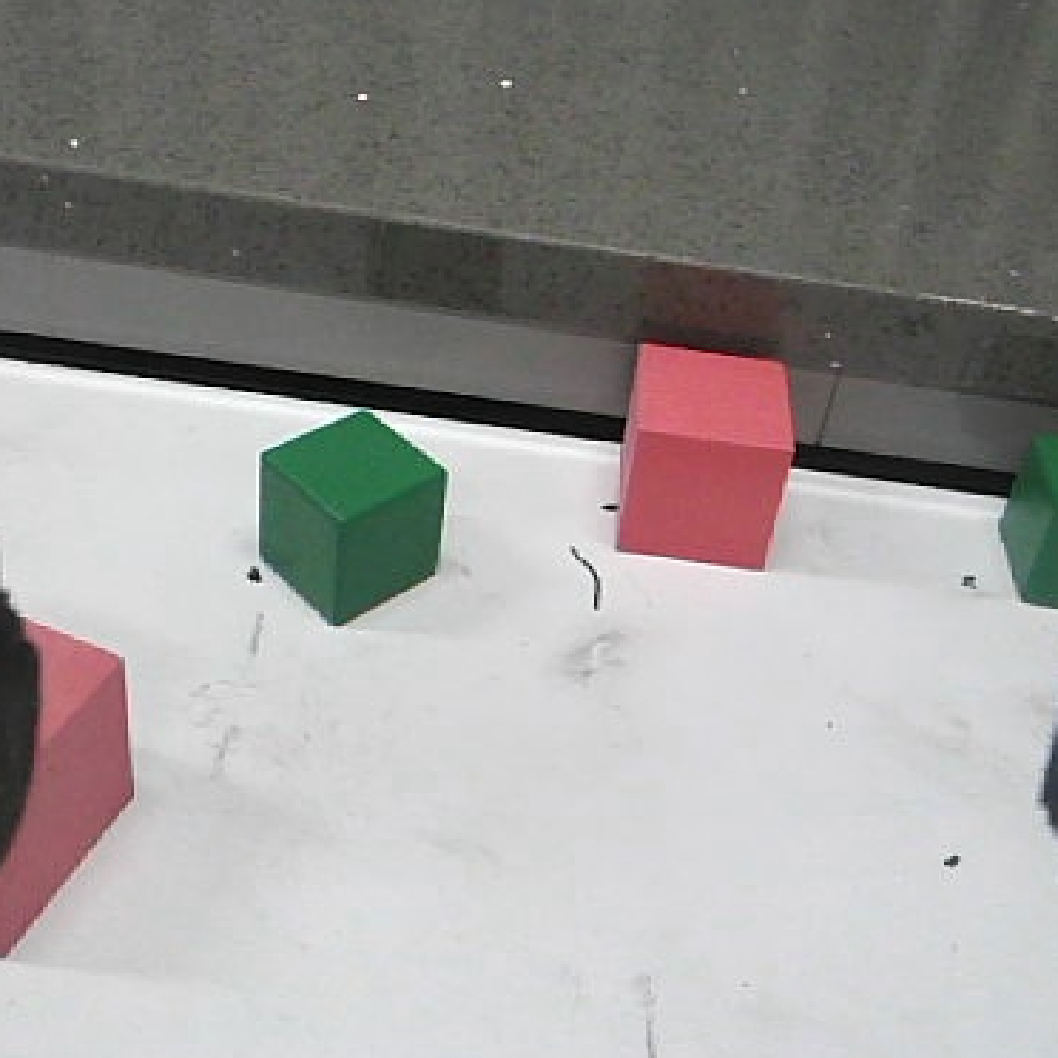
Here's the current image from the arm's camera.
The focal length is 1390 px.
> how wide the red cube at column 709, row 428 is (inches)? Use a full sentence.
Side to side, the width of the red cube at column 709, row 428 is about 2.4 inches.
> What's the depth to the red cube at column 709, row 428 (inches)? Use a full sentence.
The red cube at column 709, row 428 sits 20.3 inches from the camera.
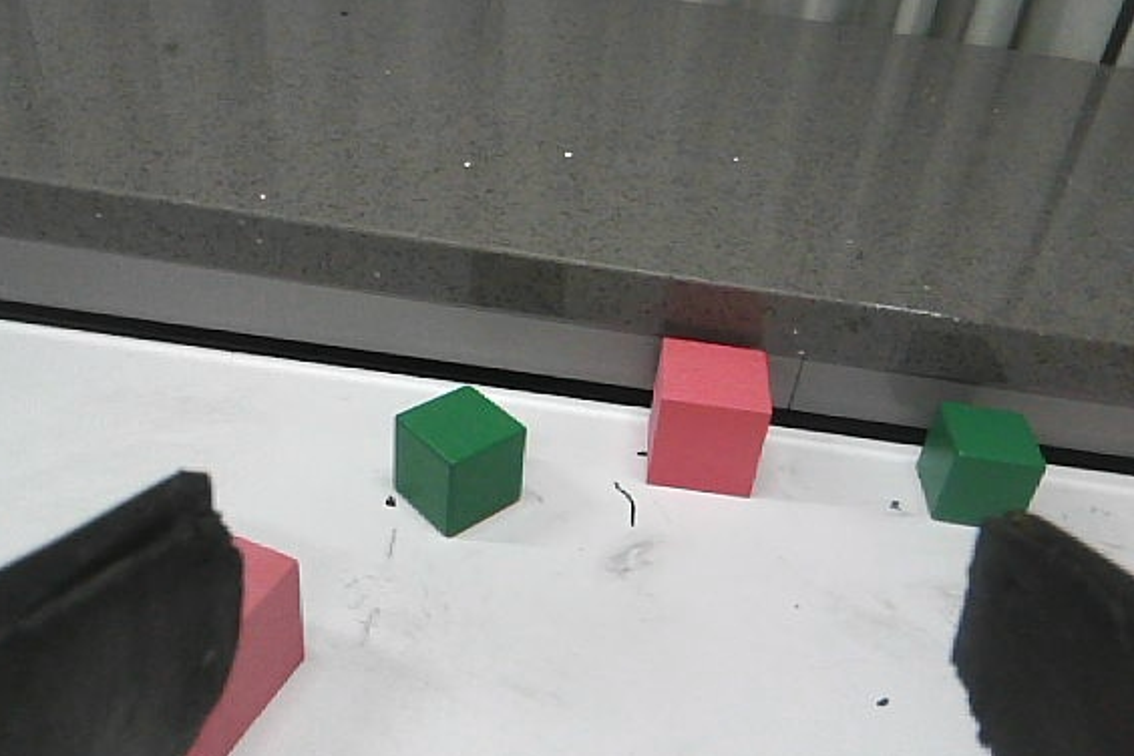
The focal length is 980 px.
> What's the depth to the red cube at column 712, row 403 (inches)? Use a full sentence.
The red cube at column 712, row 403 sits 20.2 inches from the camera.
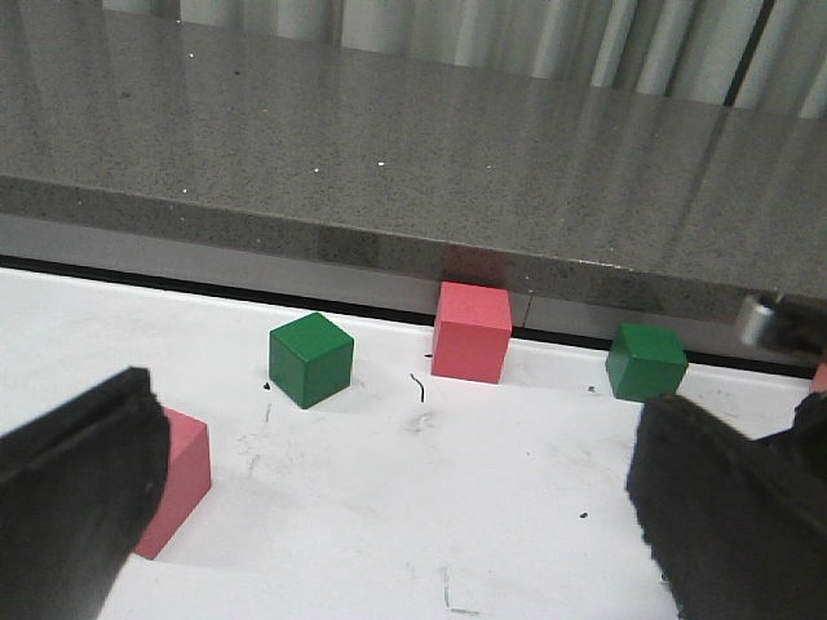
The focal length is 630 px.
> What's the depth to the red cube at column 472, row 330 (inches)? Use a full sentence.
The red cube at column 472, row 330 sits 20.2 inches from the camera.
